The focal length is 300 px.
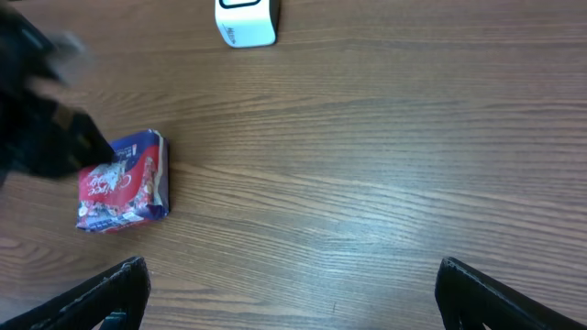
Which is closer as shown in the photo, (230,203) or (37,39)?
(37,39)

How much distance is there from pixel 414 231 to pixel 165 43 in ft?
1.737

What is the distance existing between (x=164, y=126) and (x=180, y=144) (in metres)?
0.049

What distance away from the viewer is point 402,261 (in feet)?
1.106

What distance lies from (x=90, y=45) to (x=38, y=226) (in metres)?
0.373

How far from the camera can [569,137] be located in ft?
1.097

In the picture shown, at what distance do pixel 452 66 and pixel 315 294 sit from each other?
34.4 centimetres

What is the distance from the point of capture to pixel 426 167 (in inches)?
14.32

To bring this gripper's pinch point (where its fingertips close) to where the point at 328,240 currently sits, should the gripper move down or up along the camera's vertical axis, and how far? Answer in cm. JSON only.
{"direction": "down", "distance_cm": 6.0}

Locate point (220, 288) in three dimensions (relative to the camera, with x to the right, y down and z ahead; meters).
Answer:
(-0.090, 0.161, 0.381)

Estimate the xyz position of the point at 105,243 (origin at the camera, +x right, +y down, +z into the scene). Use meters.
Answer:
(-0.281, 0.121, 0.447)

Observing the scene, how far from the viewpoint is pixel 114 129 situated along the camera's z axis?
51.7 cm

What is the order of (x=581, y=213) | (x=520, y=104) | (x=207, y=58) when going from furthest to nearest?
(x=207, y=58) > (x=520, y=104) > (x=581, y=213)

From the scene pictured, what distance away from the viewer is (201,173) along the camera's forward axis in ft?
1.452

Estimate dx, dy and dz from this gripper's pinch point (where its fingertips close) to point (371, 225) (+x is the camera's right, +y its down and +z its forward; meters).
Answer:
(0.098, 0.041, 0.263)

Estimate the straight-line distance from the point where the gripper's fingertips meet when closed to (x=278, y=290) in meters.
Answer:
0.293

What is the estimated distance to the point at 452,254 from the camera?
326 mm

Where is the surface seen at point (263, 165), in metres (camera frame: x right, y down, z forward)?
(-0.038, 0.003, 0.421)

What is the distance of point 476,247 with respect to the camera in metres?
0.323

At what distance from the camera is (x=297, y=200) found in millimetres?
392

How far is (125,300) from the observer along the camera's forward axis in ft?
0.269

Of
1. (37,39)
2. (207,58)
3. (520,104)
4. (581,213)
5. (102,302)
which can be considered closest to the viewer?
(102,302)

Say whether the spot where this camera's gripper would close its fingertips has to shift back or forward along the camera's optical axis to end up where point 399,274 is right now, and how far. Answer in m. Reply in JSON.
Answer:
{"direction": "forward", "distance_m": 0.239}

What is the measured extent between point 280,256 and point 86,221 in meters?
0.260

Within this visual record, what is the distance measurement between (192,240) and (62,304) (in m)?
0.368

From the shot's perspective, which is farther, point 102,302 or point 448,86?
point 448,86

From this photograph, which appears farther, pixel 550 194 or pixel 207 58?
pixel 207 58
